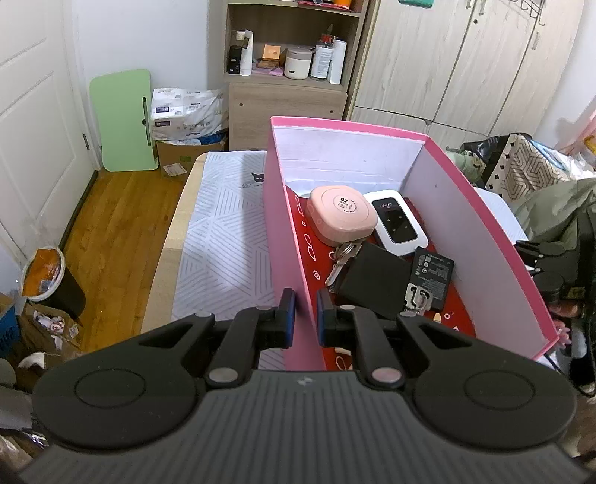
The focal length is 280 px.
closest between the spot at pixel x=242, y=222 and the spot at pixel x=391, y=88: The spot at pixel x=242, y=222.
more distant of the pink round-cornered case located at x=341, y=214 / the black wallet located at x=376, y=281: The pink round-cornered case.
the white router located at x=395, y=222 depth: 32.4 cm.
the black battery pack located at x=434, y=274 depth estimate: 27.8 cm.
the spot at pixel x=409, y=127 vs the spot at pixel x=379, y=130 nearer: The spot at pixel x=379, y=130.
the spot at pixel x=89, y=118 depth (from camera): 109.3 cm.
